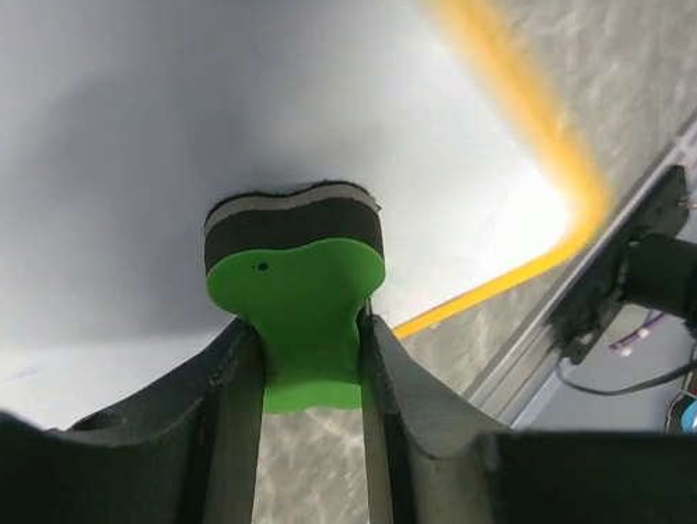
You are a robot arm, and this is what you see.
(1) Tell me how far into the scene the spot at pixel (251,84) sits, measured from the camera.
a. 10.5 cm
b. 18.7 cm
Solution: a. 10.5 cm
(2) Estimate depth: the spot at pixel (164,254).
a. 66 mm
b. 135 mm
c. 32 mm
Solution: b. 135 mm
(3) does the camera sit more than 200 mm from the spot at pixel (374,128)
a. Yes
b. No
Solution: b. No
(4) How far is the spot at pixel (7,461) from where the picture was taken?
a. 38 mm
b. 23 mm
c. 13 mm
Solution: a. 38 mm
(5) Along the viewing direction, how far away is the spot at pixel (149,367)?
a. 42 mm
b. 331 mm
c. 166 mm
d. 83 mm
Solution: c. 166 mm
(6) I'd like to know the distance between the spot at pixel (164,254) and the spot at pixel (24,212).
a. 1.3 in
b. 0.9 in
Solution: a. 1.3 in
